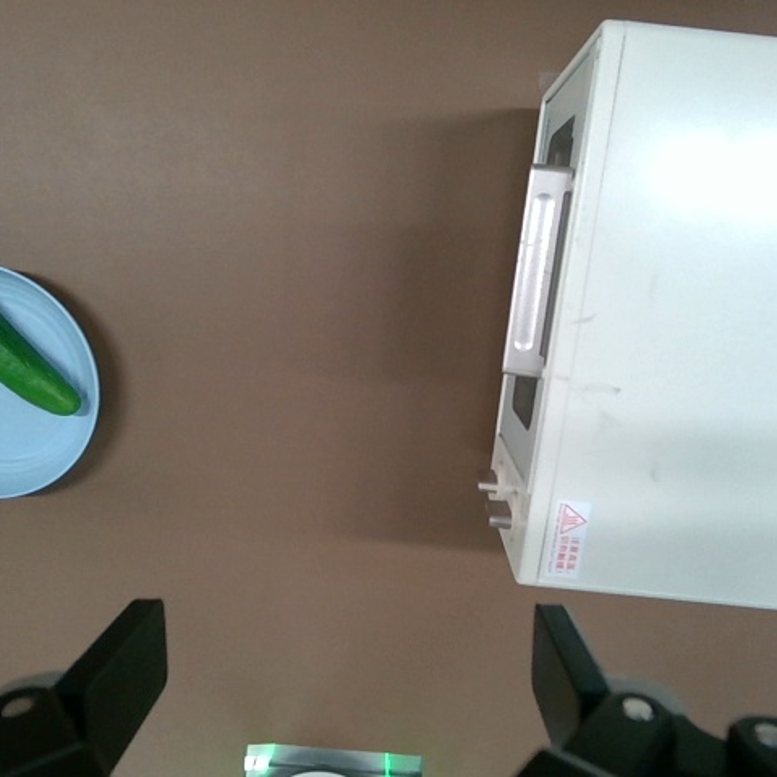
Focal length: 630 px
1. Report the distance the toaster oven at [701, 309] lies ahead of the fingertips along the gripper's heading. (Unit: millimeters)
241
2. Which side of the fingers is the toaster oven at [701, 309] on, and how far over in millimeters?
194 right
3. Say whether I should move up or down, in my camera's view, to point at the toaster oven at [701, 309].
up
